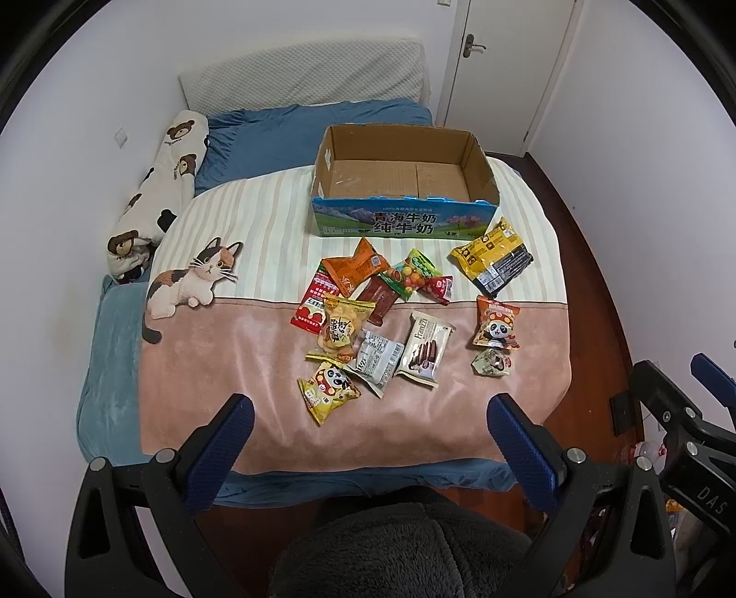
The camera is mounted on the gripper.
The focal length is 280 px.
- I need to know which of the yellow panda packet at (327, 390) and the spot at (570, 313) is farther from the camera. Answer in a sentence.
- Of the yellow panda packet at (327, 390) and the spot at (570, 313), the camera is farther from the spot at (570, 313).
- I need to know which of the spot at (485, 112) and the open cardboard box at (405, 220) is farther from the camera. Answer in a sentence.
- Of the spot at (485, 112) and the open cardboard box at (405, 220), the camera is farther from the spot at (485, 112).
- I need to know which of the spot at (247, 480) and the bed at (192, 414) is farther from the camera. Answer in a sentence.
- Of the spot at (247, 480) and the bed at (192, 414), the camera is farther from the spot at (247, 480).
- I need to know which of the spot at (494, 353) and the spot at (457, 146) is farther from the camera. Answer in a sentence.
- Of the spot at (494, 353) and the spot at (457, 146), the camera is farther from the spot at (457, 146).
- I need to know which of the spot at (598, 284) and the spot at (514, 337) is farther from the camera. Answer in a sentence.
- Of the spot at (598, 284) and the spot at (514, 337), the camera is farther from the spot at (598, 284).
